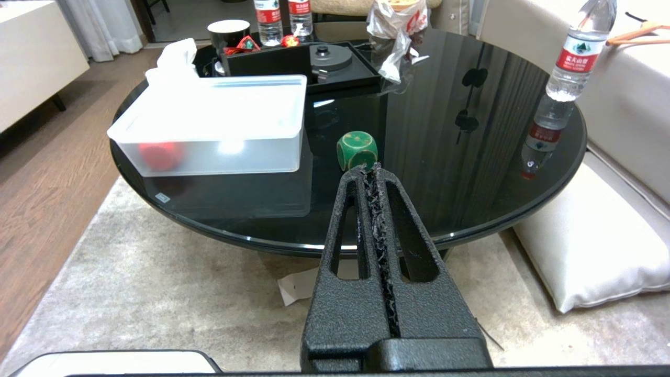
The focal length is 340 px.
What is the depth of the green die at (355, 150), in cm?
48.9
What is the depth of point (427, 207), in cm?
45.6
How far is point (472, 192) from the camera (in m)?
0.48
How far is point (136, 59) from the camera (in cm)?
194.3
